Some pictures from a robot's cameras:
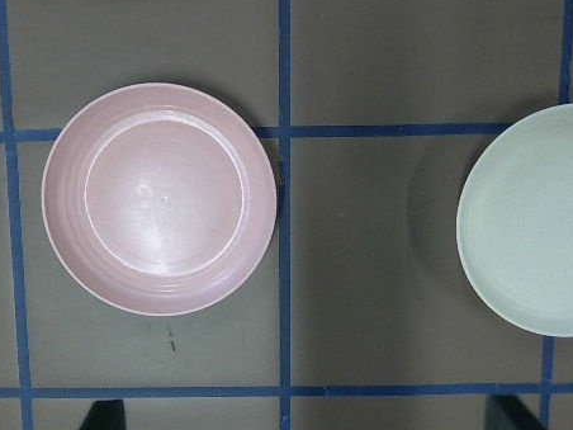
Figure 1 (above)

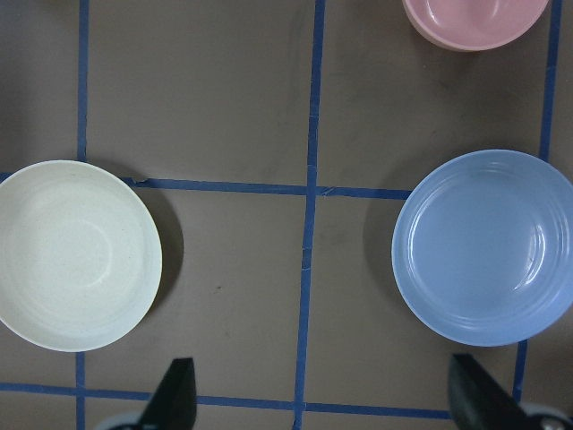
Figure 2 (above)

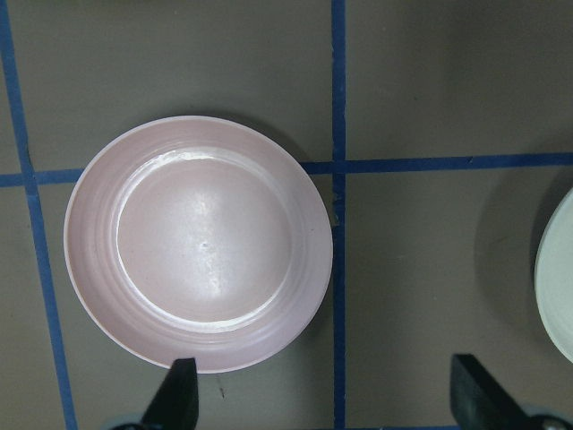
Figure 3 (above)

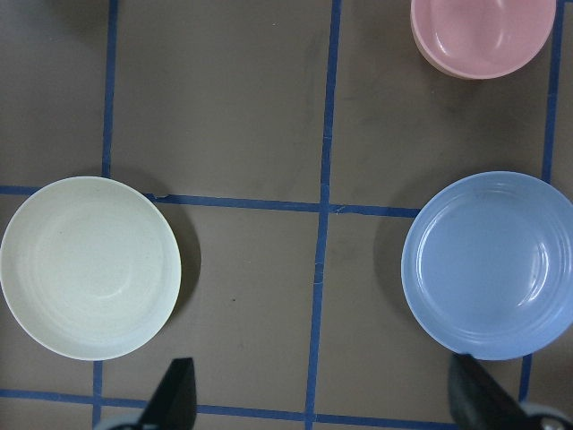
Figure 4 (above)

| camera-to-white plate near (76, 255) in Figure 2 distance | 45 cm |
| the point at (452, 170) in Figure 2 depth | 42 cm |
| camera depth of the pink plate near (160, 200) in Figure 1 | 52 cm |
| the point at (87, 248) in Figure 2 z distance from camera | 45 cm |
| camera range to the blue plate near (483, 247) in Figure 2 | 44 cm |
